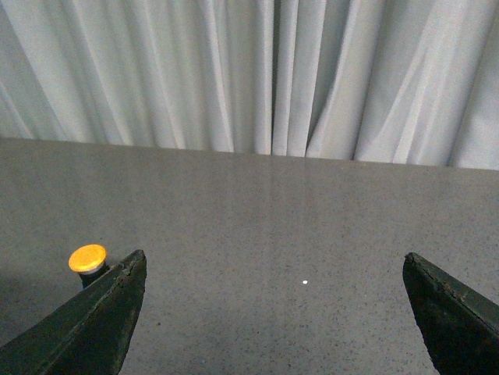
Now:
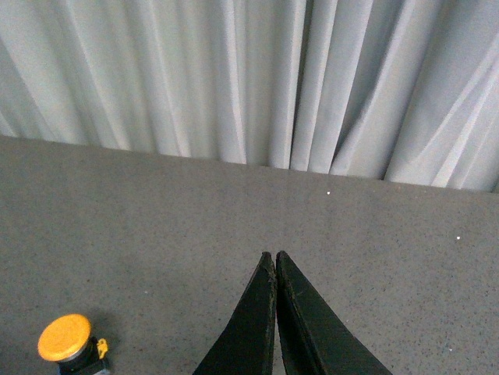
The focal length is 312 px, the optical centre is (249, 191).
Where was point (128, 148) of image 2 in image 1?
[131, 143]
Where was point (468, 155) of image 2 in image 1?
[420, 133]
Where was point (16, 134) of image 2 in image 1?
[34, 136]
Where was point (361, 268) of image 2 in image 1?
[325, 223]
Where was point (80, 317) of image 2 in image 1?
[98, 246]
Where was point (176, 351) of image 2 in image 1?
[172, 281]
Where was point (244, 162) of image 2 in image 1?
[232, 150]
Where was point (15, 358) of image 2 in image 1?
[47, 289]
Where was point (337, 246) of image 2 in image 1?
[307, 209]
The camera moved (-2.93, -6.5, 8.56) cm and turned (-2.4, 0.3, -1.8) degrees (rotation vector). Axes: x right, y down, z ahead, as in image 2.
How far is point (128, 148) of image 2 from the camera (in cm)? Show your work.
In image 1: (131, 143)
Lens distortion: small
With the camera's turn undone = (131, 143) rotated by (2.4, -0.3, 1.8) degrees = (130, 126)
Shift in y = 126 - 148 = -22 px
Pixels from centre = 126 - 191 = -65 px
Depth = (focal length · move down - pixels from centre · move ahead) / shift = (312 · (-6.5) - (-65) · 8.56) / (-22) = (-2028 - (-556.4)) / (-22) = -1471.6 / (-22) = 66.9 cm
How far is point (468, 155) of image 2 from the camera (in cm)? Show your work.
In image 1: (420, 133)
Lens distortion: small
With the camera's turn undone = (420, 133) rotated by (2.4, -0.3, 1.8) degrees = (421, 125)
Shift in x = 421 - 468 = -47 px
Pixels from centre = 421 - 249 = 172 px
Depth = (focal length · move right - pixels from centre · move ahead) / shift = (312 · (-2.93) - 172 · 8.56) / (-47) = (-914.16 - 1472.32) / (-47) = -2386.48 / (-47) = 50.8 cm
